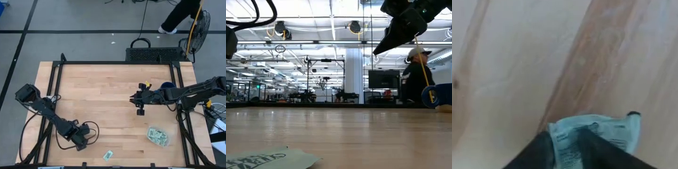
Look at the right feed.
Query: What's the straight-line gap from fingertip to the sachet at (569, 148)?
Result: around 0.013 meters
